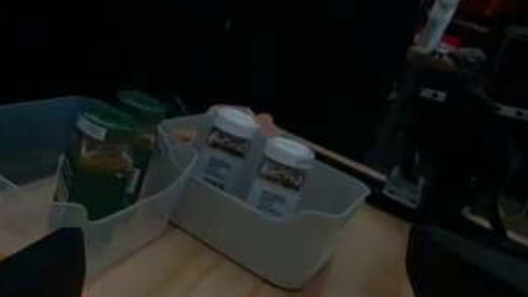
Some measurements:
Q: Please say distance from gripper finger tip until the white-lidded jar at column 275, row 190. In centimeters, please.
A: 34.9 cm
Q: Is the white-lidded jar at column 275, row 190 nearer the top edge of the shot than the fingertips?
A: Yes
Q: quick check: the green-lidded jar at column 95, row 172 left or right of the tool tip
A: Left
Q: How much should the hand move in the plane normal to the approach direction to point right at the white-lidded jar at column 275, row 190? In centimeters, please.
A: Right 5.2 cm, down 12.4 cm
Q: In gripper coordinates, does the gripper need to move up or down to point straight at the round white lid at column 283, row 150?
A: Down
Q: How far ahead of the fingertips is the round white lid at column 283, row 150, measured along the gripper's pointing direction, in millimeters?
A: 330 mm
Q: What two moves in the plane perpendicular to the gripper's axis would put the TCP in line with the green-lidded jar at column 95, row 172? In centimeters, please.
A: Left 8.8 cm, down 8.2 cm
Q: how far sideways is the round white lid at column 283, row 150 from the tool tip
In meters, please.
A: Right 0.058 m
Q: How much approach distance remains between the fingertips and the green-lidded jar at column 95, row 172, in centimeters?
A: 25.6 cm
